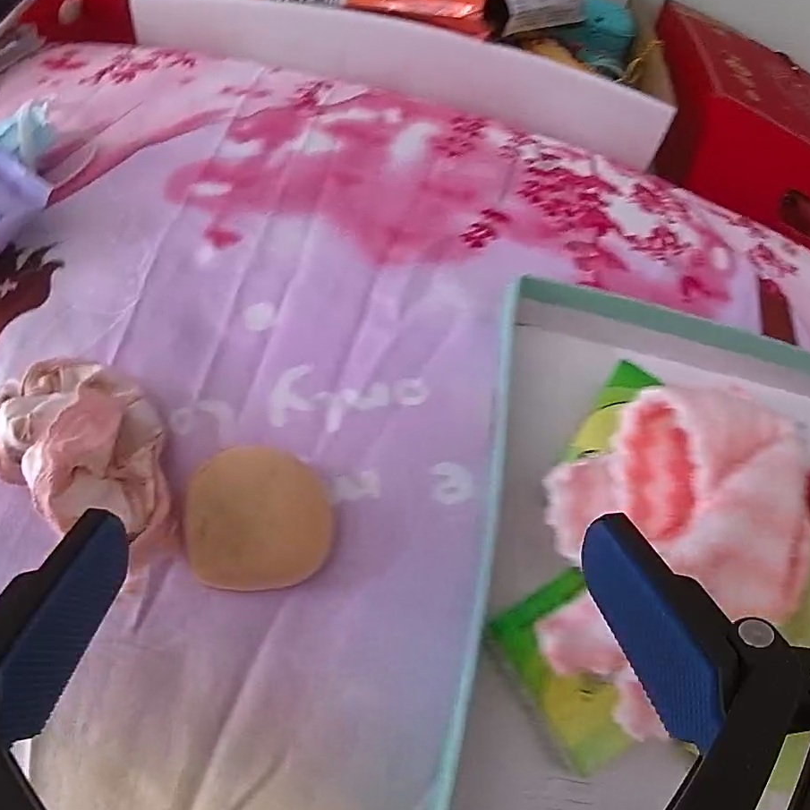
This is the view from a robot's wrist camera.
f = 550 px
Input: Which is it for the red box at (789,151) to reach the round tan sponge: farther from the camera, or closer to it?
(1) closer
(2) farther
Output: 1
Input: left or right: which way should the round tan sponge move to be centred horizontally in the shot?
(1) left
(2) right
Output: 2
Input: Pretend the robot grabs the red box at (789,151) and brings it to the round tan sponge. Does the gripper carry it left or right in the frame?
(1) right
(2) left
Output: 2
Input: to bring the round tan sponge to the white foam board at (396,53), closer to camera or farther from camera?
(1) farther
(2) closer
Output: 1
